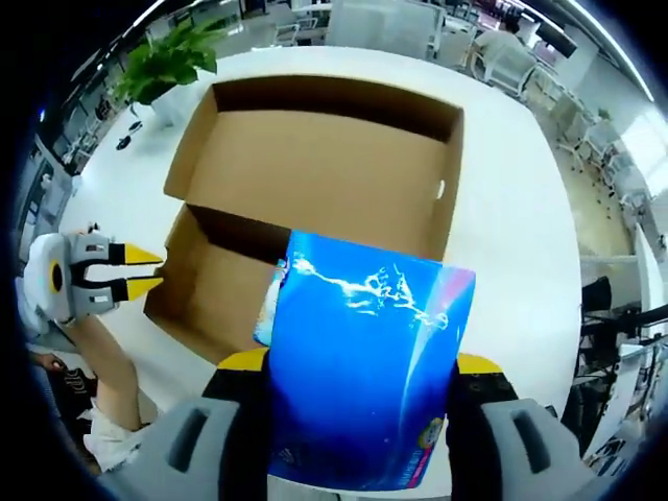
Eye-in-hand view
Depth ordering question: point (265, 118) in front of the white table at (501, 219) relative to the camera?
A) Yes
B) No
A)
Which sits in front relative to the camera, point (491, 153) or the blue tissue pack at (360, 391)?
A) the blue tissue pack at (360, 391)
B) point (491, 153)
A)
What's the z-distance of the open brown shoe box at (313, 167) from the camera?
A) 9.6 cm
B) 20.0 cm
B)
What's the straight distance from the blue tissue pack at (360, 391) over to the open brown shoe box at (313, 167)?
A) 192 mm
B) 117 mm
A)
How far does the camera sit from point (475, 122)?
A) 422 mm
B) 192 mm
A)
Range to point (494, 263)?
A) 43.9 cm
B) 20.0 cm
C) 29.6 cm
C)
